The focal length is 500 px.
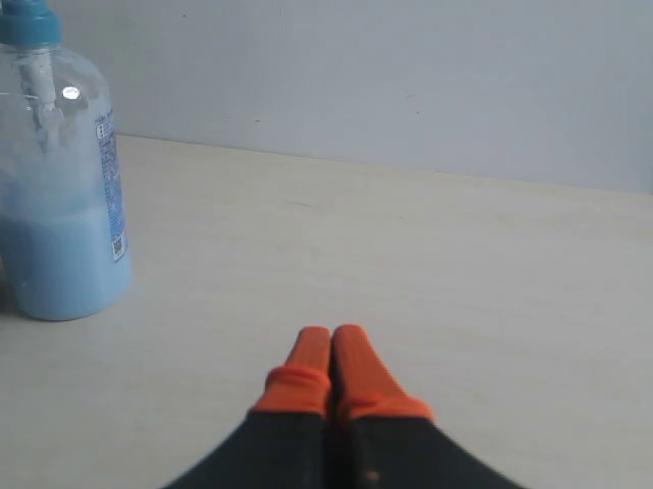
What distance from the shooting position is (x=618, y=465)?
303 mm

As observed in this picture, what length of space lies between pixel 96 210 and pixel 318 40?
34.2cm

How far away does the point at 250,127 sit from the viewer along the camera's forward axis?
634 millimetres

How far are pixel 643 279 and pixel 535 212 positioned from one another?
0.131 m

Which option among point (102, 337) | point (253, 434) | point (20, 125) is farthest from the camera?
point (102, 337)

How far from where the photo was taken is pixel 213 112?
627 millimetres

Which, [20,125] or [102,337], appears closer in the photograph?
[20,125]

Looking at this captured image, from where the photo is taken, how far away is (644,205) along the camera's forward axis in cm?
61.2

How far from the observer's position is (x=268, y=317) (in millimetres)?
383

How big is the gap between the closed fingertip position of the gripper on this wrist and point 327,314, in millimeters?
274

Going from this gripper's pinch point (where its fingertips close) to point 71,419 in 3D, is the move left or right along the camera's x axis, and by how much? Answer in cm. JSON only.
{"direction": "left", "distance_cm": 14.8}

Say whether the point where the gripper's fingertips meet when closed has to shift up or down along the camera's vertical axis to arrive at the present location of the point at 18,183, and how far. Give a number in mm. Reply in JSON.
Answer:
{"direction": "up", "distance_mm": 58}

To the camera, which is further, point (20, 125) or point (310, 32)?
point (310, 32)

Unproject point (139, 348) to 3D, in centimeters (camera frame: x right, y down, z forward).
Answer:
(-12.7, 8.5, 34.5)

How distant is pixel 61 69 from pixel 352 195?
13.10 inches

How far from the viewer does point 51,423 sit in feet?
0.956

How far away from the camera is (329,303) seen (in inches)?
15.88

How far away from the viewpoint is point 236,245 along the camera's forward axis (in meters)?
0.462

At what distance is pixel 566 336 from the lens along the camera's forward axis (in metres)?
0.396

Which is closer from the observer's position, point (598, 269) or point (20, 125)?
point (20, 125)

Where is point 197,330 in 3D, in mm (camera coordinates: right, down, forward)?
(-92, 77, 365)

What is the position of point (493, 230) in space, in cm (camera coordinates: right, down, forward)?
(17.5, 0.7, 52.7)

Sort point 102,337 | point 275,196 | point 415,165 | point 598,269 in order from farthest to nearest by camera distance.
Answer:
point 415,165
point 275,196
point 598,269
point 102,337

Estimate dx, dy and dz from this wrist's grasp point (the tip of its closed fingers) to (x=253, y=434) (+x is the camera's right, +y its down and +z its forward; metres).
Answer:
(-0.012, -0.003, -0.046)

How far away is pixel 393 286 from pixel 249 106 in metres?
0.314

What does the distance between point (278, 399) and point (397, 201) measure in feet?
1.611

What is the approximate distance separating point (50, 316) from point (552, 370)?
14.05 inches
